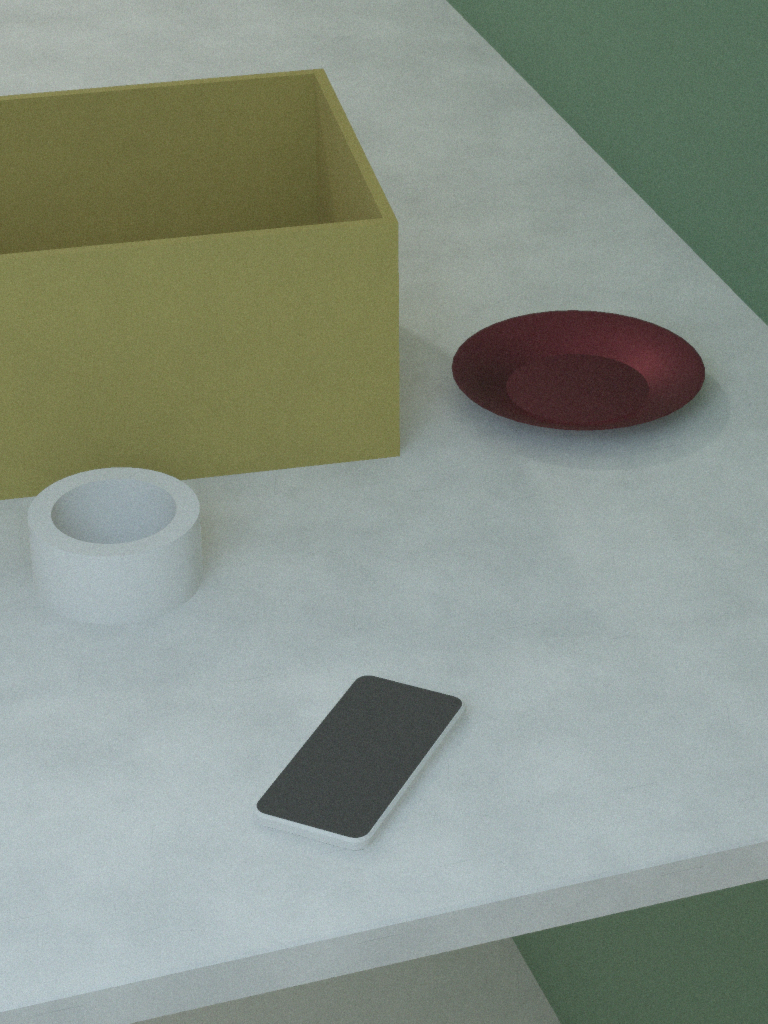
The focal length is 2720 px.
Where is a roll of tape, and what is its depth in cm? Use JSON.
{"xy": [122, 568], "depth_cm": 161.2}
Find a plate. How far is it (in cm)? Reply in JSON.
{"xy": [578, 370], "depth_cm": 189.1}
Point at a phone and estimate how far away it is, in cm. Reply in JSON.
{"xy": [359, 762], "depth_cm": 149.8}
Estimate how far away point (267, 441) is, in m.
1.774
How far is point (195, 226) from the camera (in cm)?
196.3
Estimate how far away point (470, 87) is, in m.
2.336
